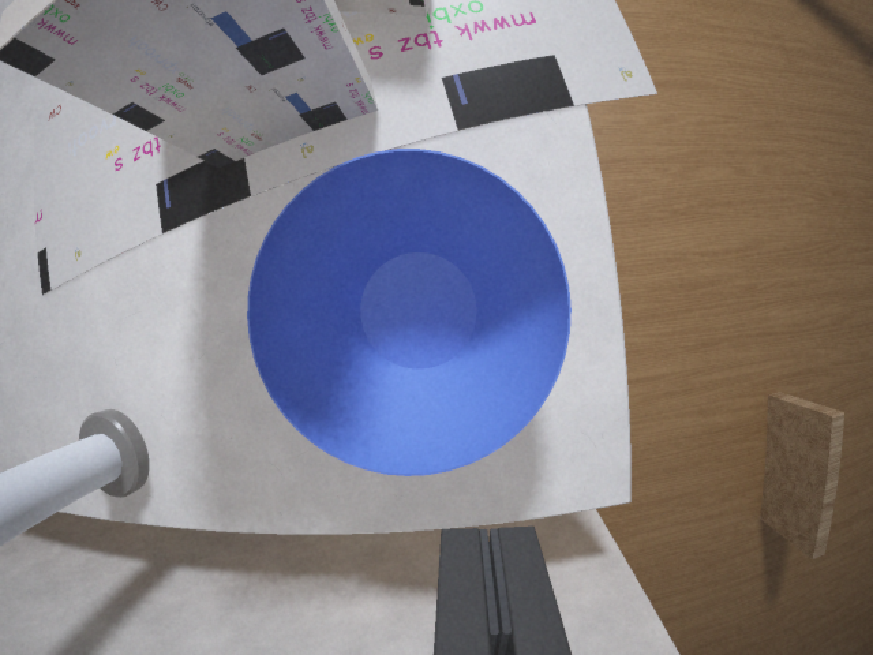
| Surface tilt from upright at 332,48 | 0° |
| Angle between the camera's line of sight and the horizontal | 85° |
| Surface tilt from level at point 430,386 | 51° |
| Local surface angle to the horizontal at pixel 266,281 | 71° |
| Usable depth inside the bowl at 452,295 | 87 mm |
